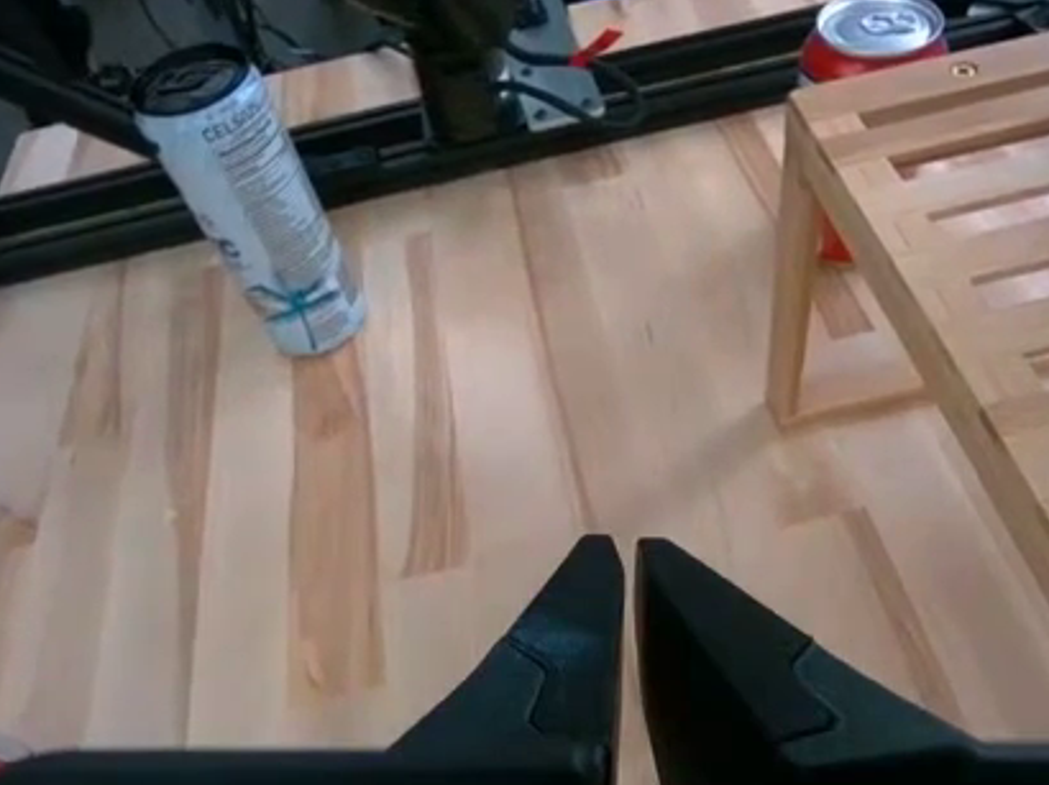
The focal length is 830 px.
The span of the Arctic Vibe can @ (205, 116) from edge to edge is 2.3 inches.
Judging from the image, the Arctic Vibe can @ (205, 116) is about 6.2 inches long.
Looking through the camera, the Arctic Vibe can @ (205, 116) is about 13.6 inches away.
